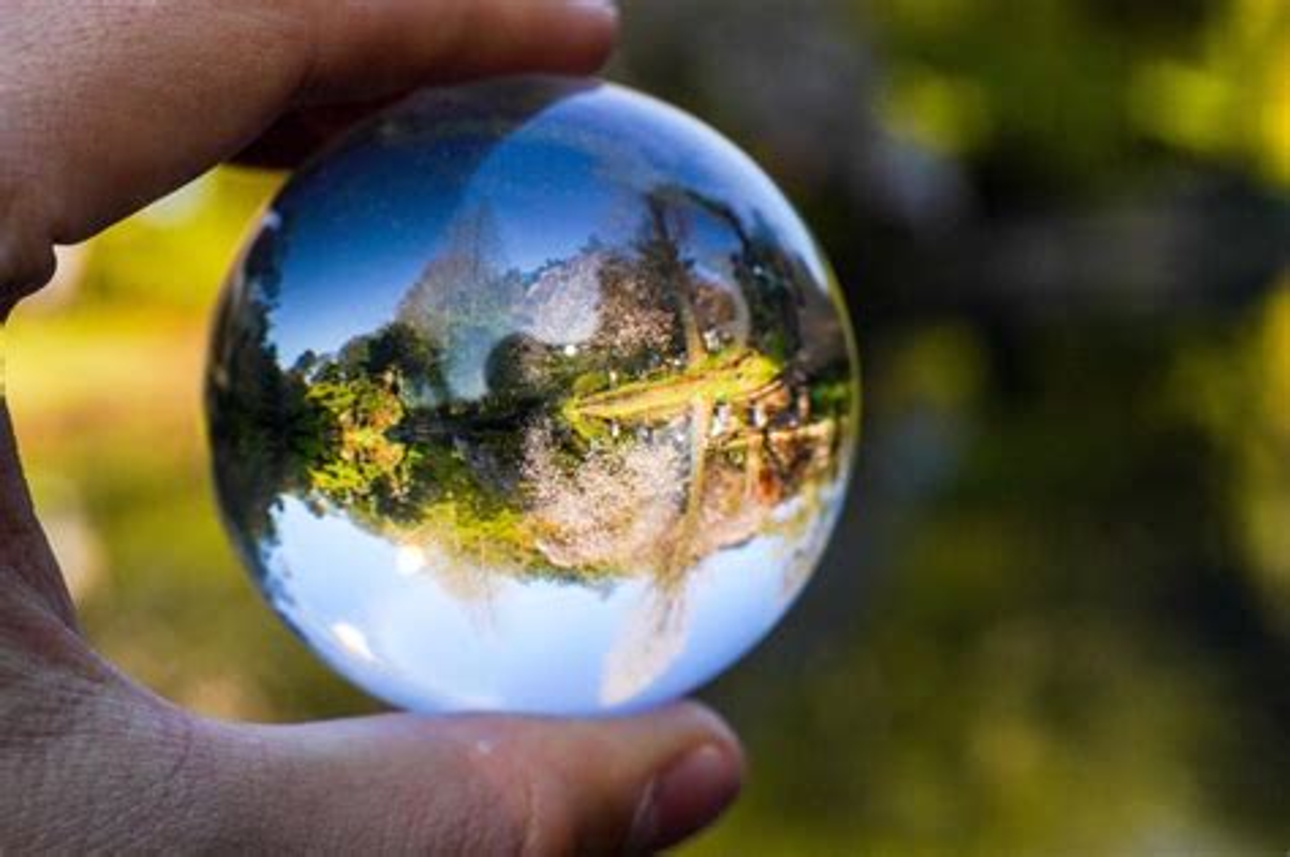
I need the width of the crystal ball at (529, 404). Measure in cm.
8.0 centimetres
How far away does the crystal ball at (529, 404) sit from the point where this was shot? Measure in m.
0.310 metres
